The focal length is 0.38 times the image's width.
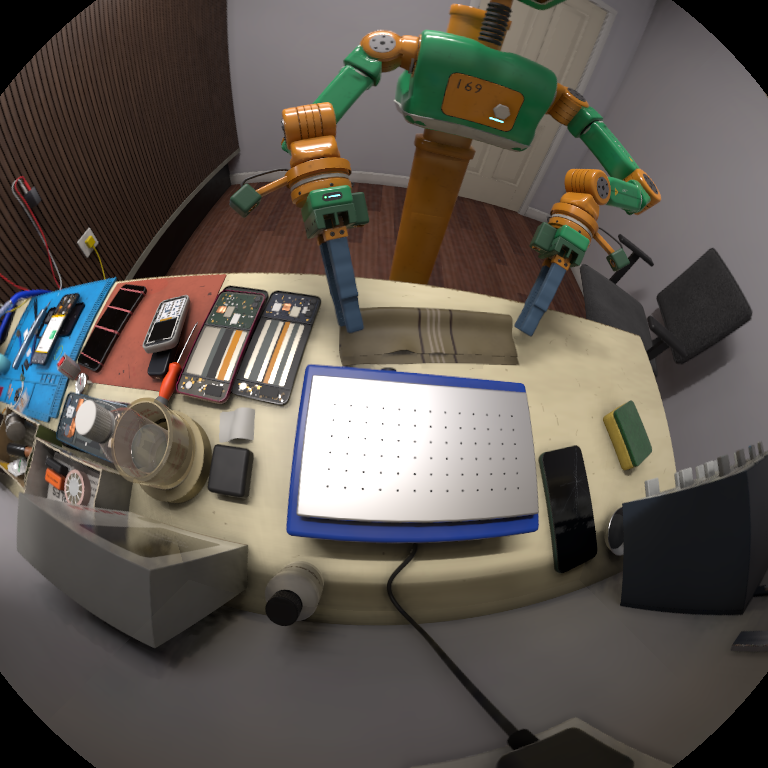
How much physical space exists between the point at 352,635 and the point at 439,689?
11.7 centimetres

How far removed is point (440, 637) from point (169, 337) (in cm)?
44.8

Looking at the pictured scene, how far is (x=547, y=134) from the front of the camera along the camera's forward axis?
4.202ft

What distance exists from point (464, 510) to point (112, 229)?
4.781 feet

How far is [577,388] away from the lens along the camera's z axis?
375 millimetres

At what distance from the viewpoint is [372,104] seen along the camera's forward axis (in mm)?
1269

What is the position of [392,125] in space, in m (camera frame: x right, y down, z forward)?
(0.058, -1.763, 1.418)

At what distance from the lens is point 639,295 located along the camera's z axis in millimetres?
1135

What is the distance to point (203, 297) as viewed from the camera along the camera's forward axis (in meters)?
0.36

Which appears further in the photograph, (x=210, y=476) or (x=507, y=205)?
(x=507, y=205)

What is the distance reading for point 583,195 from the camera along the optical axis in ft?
0.83

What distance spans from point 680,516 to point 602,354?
0.36 metres

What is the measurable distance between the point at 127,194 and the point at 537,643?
1.68m

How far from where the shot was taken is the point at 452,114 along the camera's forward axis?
0.34 meters

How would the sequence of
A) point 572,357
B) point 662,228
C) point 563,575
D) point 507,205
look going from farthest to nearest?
point 507,205 > point 662,228 > point 572,357 > point 563,575

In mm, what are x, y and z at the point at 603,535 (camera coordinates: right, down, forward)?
(306, 211, 282)

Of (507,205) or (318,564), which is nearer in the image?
(318,564)

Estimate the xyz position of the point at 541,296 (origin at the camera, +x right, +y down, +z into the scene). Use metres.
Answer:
(0.192, -0.107, 0.306)

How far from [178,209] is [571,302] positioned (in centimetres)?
243.0

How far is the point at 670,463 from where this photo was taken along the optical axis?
1.119 feet

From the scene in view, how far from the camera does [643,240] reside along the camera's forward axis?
103.3cm

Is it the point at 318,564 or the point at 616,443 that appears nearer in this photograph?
the point at 318,564

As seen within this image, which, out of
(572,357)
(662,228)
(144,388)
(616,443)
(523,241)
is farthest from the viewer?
(523,241)
